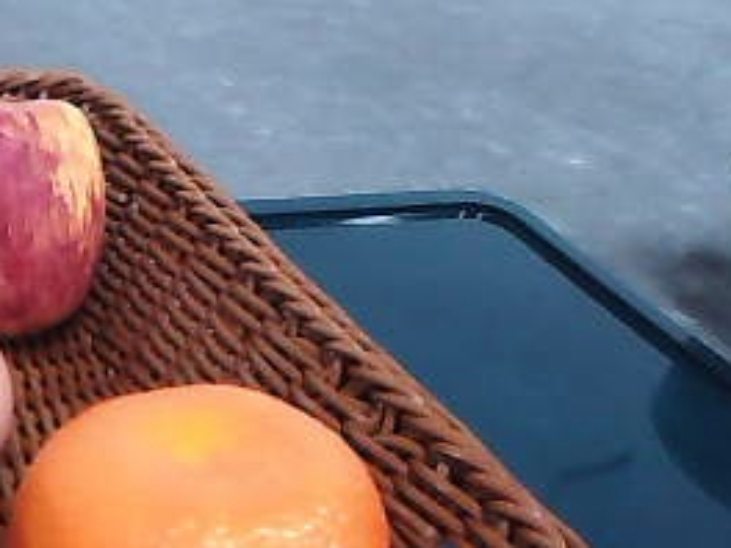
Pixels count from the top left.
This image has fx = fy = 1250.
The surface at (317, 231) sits 50.2 centimetres from the camera.
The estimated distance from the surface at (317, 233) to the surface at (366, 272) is 3.3 centimetres.
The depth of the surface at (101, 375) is 36.4 centimetres.
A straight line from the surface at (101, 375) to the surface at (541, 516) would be 15.8 centimetres long.
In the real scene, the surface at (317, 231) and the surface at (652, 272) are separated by 14.2 centimetres, point to point.
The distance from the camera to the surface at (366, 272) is 47.7 centimetres.
